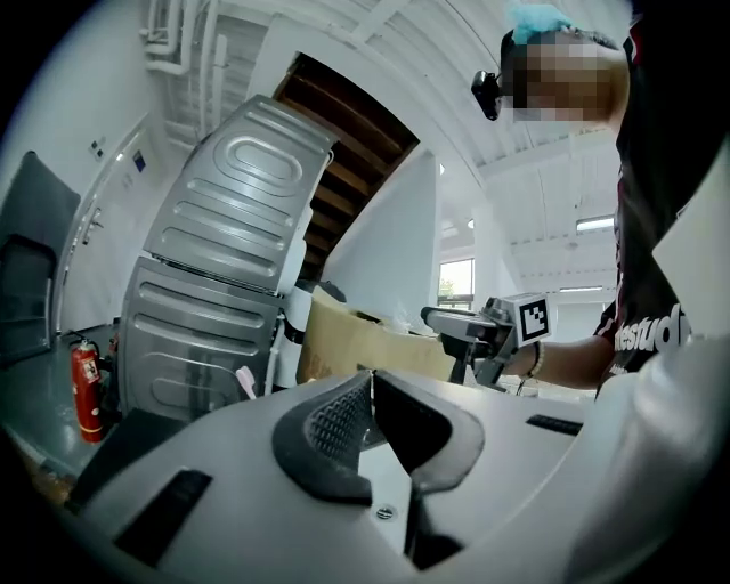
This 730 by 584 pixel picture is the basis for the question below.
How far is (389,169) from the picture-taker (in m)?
1.501

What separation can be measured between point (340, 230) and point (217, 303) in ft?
5.580

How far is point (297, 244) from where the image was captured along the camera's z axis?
25.44 inches

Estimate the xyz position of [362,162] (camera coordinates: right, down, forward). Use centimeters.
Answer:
(-4.3, -118.3, 140.5)

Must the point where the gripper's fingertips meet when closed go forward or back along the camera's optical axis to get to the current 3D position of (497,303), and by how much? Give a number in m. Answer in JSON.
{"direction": "forward", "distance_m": 0.125}

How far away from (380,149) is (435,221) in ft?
3.089

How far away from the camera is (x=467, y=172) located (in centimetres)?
134.7

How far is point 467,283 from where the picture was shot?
4.213 m

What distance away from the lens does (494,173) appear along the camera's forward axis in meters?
1.342

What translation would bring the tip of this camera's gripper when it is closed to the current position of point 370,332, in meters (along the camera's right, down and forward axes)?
(0.002, 0.075, 0.382)

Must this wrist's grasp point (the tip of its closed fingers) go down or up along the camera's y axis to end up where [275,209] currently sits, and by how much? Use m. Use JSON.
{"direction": "up", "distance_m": 0.339}

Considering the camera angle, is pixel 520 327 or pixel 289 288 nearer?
pixel 520 327

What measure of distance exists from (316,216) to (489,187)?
6.781ft

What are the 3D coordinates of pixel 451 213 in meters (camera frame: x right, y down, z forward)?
(1.345, -1.193, 2.465)

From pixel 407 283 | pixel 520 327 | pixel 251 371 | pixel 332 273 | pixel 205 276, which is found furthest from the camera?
pixel 332 273

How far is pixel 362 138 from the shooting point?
127.4 centimetres

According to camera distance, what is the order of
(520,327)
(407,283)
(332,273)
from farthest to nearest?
(332,273) > (407,283) > (520,327)

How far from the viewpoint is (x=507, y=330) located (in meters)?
0.197

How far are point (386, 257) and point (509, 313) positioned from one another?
1293 millimetres

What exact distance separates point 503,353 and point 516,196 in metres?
2.534

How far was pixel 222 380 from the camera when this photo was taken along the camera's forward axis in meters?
0.416

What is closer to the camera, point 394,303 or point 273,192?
point 273,192

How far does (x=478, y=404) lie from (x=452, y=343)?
0.244 metres

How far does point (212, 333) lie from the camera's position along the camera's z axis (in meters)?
0.414

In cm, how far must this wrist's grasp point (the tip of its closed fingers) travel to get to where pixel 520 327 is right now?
21.7

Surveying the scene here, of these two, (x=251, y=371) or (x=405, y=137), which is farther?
(x=405, y=137)

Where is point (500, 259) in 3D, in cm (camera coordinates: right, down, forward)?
(141.3, -30.7, 154.8)
